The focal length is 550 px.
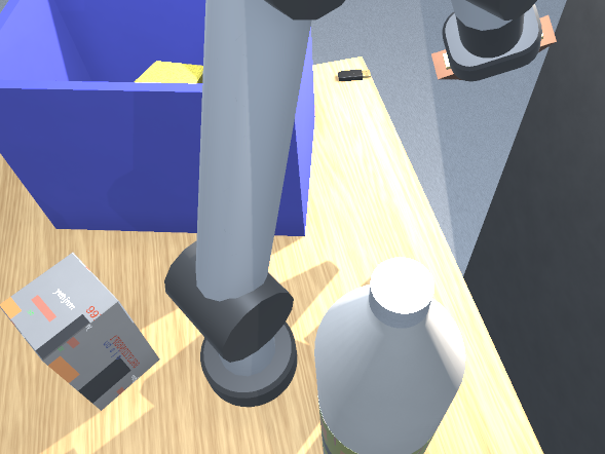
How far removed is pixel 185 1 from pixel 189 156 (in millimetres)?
197

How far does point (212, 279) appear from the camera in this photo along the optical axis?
15.57 inches

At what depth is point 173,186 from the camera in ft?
1.926

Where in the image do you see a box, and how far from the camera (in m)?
(80, 331), 0.450 m

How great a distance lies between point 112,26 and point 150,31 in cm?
4.4

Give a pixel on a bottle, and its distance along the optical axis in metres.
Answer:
(385,371), 0.279 metres

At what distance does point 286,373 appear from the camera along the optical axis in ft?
1.714

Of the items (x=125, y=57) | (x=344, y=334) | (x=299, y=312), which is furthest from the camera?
(x=125, y=57)

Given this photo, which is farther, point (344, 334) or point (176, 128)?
point (176, 128)

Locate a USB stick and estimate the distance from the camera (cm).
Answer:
(353,75), 79.3 cm

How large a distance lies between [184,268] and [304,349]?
0.637ft

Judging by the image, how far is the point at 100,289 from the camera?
47.0 cm

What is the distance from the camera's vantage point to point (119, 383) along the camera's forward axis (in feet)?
1.773

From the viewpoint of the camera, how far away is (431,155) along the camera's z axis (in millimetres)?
1906

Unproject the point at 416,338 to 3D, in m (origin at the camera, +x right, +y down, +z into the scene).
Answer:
(0.056, 0.055, 0.270)

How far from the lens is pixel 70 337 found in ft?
1.465

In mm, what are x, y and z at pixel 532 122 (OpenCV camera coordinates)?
(437, -197, 1020)

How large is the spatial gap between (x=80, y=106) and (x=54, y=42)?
0.617 ft

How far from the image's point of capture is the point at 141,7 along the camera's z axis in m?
0.628
